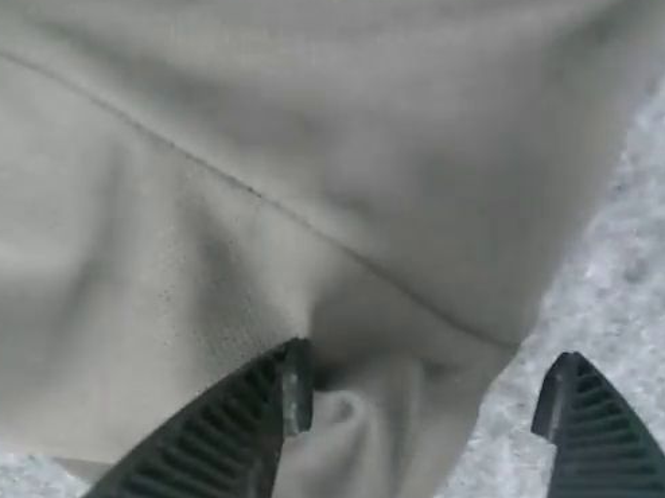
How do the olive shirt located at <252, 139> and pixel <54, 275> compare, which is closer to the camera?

The olive shirt located at <252, 139> is nearer.

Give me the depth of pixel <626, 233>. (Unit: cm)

Around 13.0 cm.

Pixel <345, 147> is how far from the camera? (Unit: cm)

It's 12.3 cm away.

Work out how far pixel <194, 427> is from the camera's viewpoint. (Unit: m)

The camera is 0.100 m from pixel <194, 427>.

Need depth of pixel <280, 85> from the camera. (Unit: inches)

4.7 in.

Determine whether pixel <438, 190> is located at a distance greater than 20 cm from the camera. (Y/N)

N

